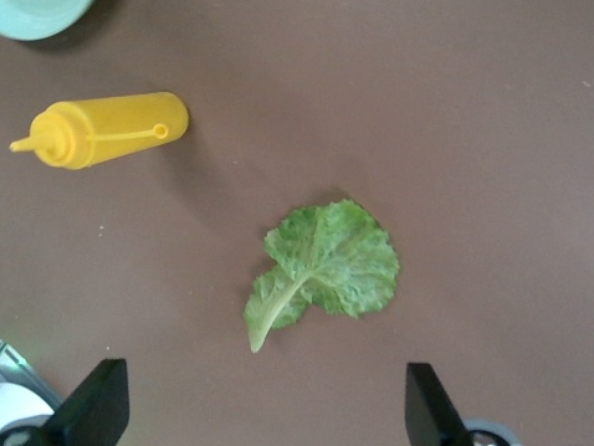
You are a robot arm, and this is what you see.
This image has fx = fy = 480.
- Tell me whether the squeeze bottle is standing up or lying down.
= The squeeze bottle is lying on its side.
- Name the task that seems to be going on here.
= Possibly picking up food items
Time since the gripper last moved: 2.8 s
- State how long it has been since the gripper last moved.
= It has been 2.8 seconds since the gripper last moved.
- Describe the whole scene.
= A green lettuce leaf lies near the middle of a plain brown surface, with a yellow squeeze bottle on its side to the upper left. Part of a pale mint-green round item shows in the top left corner, and a metallic and white object is partly visible at the lower left. Two black gripper fingers reach in from the bottom edge.
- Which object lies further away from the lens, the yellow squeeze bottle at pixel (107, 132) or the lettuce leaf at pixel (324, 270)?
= lettuce leaf
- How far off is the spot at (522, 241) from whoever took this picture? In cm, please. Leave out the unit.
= 39.7
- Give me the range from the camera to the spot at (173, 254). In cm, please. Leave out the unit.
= 50.5
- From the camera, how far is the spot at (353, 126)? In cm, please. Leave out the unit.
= 41.0
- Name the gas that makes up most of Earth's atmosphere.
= Nitrogen makes up most of Earth's atmosphere.
